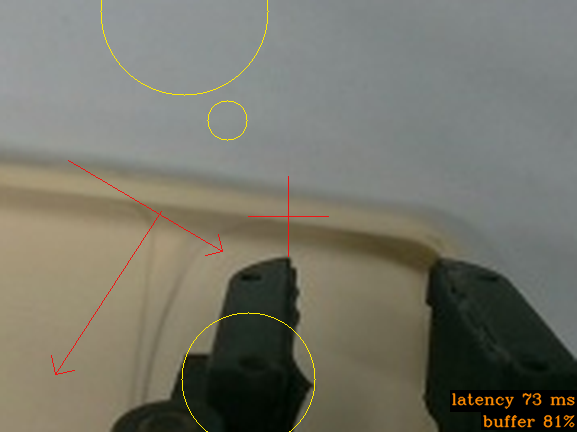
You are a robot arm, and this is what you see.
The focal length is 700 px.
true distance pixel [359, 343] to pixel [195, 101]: 5.4 cm
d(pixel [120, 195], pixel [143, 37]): 3.0 cm
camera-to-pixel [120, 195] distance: 13.1 cm
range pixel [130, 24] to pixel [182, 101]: 1.8 cm
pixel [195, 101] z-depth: 13.3 cm
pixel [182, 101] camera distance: 13.3 cm
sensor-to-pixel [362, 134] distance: 13.0 cm
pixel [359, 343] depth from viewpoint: 12.7 cm
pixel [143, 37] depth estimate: 13.4 cm
